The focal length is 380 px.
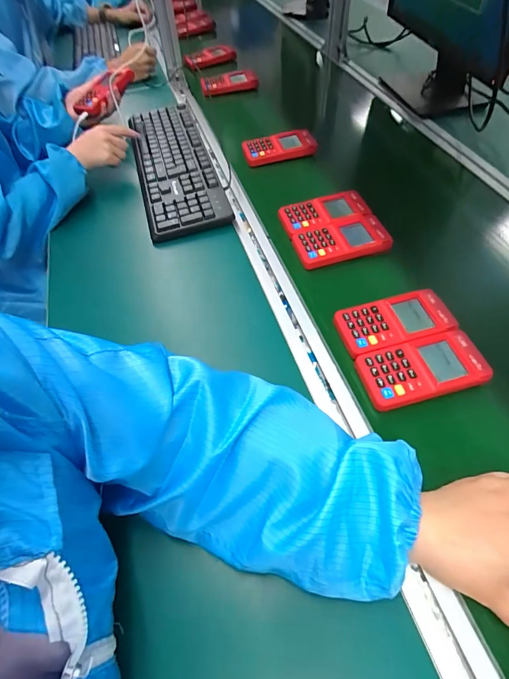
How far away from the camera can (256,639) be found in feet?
1.171

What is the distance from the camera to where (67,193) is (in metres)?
0.647

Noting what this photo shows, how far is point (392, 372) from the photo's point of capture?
0.428 meters

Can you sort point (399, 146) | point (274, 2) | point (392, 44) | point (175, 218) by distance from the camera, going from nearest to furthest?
1. point (175, 218)
2. point (399, 146)
3. point (392, 44)
4. point (274, 2)

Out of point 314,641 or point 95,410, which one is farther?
point 314,641

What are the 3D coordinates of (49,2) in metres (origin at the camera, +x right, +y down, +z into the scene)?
(-0.725, -1.191, 1.335)

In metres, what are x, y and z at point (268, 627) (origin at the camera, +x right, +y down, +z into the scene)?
(0.014, 0.277, 0.363)

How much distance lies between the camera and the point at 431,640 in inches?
12.03

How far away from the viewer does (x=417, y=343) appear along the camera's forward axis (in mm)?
449

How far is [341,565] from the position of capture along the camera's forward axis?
29.6 cm

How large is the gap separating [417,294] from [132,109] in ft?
2.691

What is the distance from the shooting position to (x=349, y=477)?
303 millimetres

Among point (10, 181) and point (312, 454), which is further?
point (10, 181)

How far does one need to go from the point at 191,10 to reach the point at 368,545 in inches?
71.56

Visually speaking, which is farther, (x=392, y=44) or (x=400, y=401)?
(x=392, y=44)

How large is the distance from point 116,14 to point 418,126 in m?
1.195

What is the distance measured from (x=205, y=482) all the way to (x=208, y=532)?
4.8 cm

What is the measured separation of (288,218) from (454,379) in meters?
0.351

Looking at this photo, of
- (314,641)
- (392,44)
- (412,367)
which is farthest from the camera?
(392,44)

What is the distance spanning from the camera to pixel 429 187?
2.881ft

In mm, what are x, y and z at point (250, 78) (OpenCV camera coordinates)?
(-11, -681, 984)

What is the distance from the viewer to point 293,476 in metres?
0.306

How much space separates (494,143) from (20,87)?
1.114m
